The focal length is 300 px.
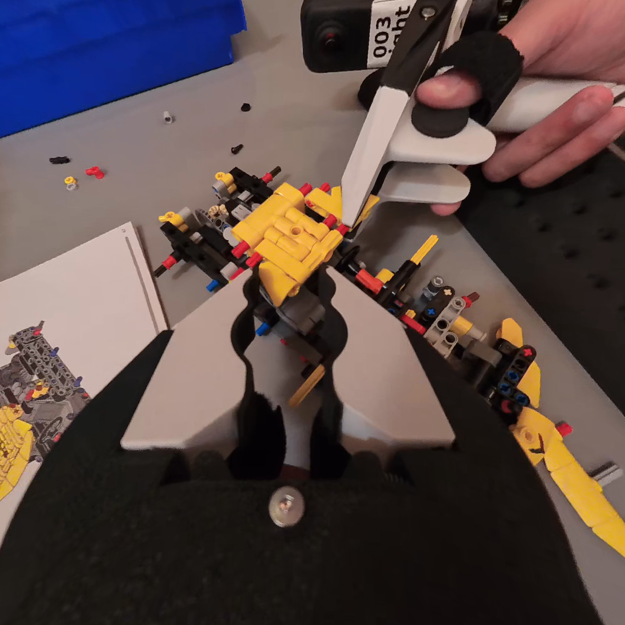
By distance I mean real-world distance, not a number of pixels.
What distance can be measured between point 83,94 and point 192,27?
0.410ft

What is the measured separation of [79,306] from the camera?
20.3 centimetres

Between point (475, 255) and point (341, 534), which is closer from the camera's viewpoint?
point (341, 534)

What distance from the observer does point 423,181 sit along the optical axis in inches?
6.70

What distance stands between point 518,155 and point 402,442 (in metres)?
0.181

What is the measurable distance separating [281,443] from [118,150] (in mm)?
290

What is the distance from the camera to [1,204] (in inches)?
9.57

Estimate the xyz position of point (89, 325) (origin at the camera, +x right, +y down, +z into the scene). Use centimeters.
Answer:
(-15.3, 0.9, 19.8)

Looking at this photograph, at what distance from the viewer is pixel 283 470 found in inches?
6.58

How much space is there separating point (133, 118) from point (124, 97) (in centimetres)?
4.0

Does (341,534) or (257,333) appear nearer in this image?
(341,534)

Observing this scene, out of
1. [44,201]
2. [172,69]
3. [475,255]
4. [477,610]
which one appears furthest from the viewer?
[172,69]

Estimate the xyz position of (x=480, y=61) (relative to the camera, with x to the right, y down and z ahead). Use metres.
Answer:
(0.071, -0.108, 0.128)

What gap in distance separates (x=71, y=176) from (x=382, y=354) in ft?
1.022

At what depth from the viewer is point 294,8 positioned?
0.337 meters

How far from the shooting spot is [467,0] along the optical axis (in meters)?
0.150

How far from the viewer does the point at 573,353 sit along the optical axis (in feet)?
0.608

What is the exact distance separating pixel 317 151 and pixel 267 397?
20.4cm

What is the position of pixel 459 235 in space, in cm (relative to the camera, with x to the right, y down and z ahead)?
(10.3, -5.5, 21.8)

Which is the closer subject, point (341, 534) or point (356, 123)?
point (341, 534)

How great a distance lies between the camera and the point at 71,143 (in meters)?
0.267

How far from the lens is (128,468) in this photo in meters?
0.058

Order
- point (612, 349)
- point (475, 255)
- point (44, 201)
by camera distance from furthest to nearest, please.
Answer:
point (44, 201) > point (475, 255) > point (612, 349)
